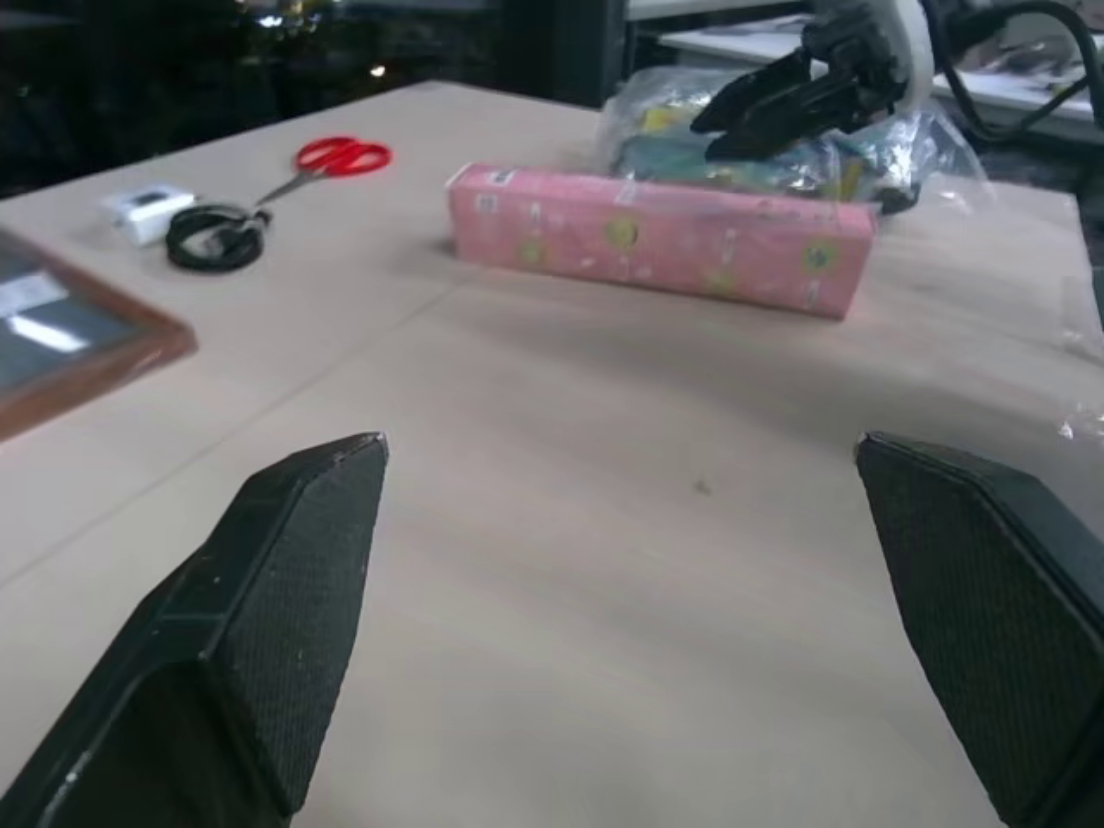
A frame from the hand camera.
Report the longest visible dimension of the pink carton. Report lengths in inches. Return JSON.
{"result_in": 9.9}
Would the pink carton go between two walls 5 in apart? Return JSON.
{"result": true}
